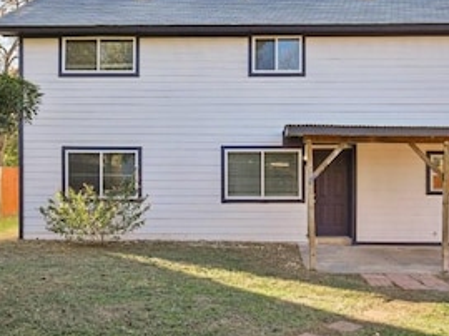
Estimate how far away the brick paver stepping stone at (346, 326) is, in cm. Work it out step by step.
Opposite edges: (326, 327), (361, 327)
True size ≈ 35.5 cm
Apparent size = 361 − 326 = 35 px
Focal length ≈ 470 px
Distance = focal length × true size ÷ apparent size = 470 × 35.5 ÷ 35 = 476.7 cm
